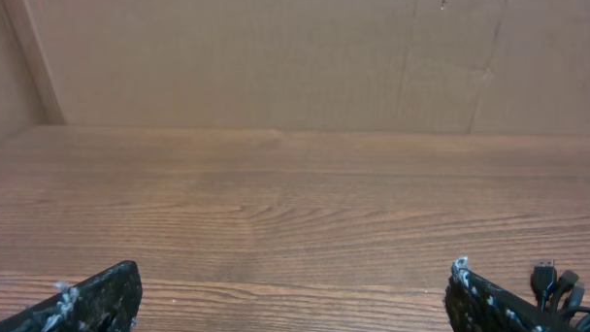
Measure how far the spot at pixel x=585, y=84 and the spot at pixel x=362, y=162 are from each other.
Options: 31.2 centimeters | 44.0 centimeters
44.0 centimeters
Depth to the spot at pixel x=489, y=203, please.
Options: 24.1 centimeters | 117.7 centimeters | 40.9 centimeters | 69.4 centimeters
40.9 centimeters
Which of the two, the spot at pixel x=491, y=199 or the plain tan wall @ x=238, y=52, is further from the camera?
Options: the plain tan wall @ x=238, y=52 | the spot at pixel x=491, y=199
the plain tan wall @ x=238, y=52
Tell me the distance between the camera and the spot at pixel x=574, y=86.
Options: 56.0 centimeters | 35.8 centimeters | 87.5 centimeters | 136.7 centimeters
56.0 centimeters
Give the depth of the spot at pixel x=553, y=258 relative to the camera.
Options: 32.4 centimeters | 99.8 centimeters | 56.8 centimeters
32.4 centimeters
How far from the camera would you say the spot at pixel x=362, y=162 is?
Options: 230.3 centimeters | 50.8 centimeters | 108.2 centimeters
50.8 centimeters
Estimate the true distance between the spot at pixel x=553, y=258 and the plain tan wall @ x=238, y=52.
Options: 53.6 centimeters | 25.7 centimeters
53.6 centimeters
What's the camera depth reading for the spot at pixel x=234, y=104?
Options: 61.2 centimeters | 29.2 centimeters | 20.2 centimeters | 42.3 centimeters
61.2 centimeters
